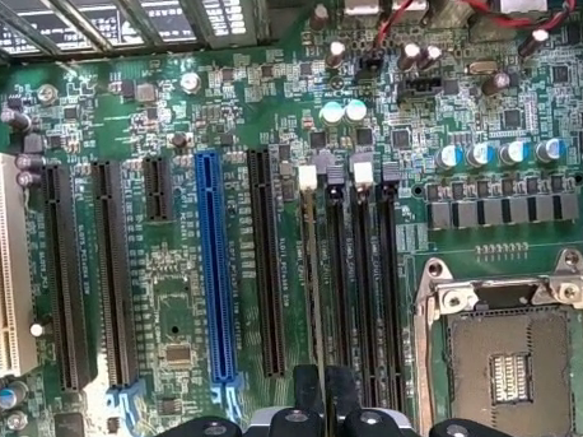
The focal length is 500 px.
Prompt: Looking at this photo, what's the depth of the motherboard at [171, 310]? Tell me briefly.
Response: 205 millimetres or so.

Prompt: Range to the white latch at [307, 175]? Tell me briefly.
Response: Estimated at 189 millimetres.

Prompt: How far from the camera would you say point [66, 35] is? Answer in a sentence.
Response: The depth is 206 millimetres.

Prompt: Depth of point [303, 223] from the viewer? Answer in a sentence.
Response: It's 204 millimetres away.

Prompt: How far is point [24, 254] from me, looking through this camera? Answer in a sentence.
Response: It's 199 millimetres away.

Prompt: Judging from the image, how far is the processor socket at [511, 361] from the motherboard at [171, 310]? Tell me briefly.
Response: Best guess: 142 millimetres.

